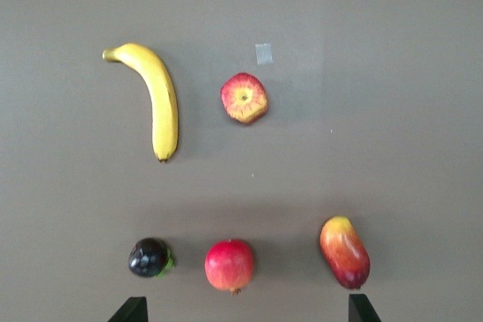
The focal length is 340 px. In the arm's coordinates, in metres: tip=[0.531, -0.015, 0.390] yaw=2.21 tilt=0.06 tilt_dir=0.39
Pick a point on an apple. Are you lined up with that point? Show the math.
Apple: pixel (243, 93)
Going straight down, the gripper lands at: (269, 175)
Error right in the image ≈ -0.035 m
Error up in the image ≈ 0.128 m
Image right, in the arm's axes = (cos(yaw), sin(yaw)) = (cos(2.21), sin(2.21)) = (-0.597, 0.803)
Image up, in the arm's axes = (-sin(yaw), cos(yaw)) = (-0.803, -0.597)
Move = error right · image right + error up · image up = -0.035 · (-0.597, 0.803) + 0.128 · (-0.803, -0.597) = (-0.082, -0.105) m
Target = tip + move = (0.531, -0.015) + (-0.082, -0.105) = (0.449, -0.120) m
Distance to move = √((-0.082)² + (-0.105)²) = 0.133 m
Lined up (within 0.02 m)? 0.133 ≥ 0.02, so no
